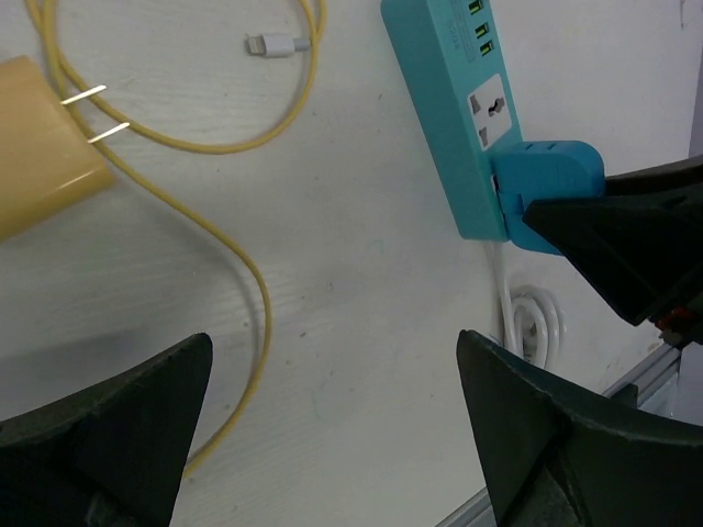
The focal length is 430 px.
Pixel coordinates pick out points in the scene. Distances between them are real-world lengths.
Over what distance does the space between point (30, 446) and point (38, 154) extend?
94mm

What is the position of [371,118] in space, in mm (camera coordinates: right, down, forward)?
(7, -80, 230)

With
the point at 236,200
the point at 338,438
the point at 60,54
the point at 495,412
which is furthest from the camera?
the point at 338,438

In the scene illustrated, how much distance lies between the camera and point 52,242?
0.492 ft

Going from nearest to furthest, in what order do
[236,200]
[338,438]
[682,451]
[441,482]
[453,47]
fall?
1. [682,451]
2. [236,200]
3. [453,47]
4. [338,438]
5. [441,482]

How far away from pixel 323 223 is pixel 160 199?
0.085 meters

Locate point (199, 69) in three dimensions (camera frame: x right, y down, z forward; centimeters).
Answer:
(-6.5, -8.0, 17.2)

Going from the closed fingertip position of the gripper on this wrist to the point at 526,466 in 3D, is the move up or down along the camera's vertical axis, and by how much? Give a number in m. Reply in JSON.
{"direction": "down", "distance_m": 0.018}

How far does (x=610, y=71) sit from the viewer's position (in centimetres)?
39.5

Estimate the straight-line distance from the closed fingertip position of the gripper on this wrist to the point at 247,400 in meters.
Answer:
0.085

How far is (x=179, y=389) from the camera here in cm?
11.9

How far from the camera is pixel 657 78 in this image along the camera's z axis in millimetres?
467

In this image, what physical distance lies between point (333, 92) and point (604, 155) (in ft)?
1.057

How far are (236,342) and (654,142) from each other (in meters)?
0.523

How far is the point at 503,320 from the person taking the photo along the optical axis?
34.4 centimetres

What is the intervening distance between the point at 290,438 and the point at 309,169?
14.1 cm

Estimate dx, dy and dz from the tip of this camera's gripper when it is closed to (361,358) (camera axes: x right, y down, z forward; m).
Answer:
(0.010, 0.029, 0.103)

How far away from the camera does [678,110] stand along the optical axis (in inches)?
20.56

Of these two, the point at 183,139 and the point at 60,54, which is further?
the point at 183,139

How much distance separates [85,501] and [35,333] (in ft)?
0.328

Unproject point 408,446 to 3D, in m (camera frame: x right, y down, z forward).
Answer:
(0.034, 0.122, 0.290)

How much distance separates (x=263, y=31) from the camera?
0.186m

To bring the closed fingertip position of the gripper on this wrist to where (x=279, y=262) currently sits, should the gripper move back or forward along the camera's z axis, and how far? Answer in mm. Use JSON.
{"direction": "forward", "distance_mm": 60}

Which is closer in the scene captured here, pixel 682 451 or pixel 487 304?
pixel 682 451

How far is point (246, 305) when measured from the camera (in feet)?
0.659

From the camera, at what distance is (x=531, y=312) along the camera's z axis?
34.7 cm

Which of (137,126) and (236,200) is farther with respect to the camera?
(236,200)
